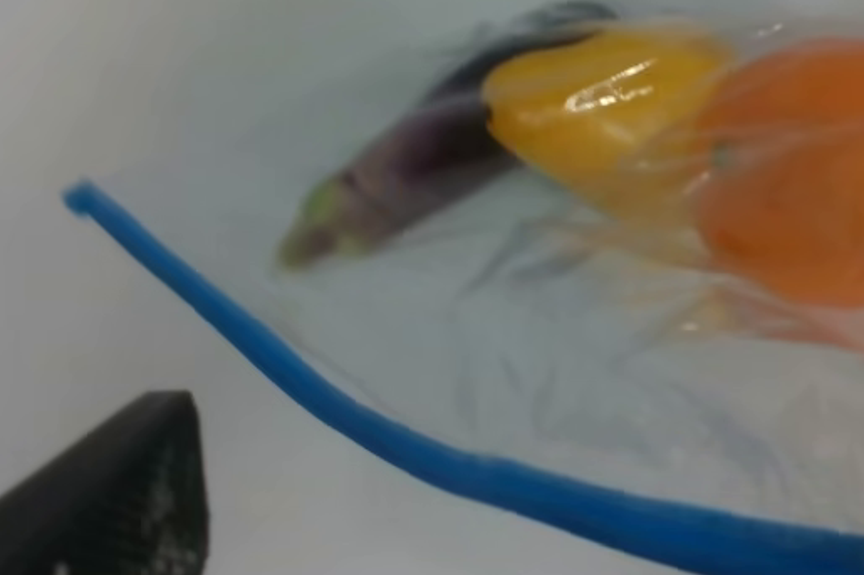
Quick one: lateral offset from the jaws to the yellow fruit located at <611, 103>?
34 mm to the right
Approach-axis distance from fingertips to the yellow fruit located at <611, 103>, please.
220 mm
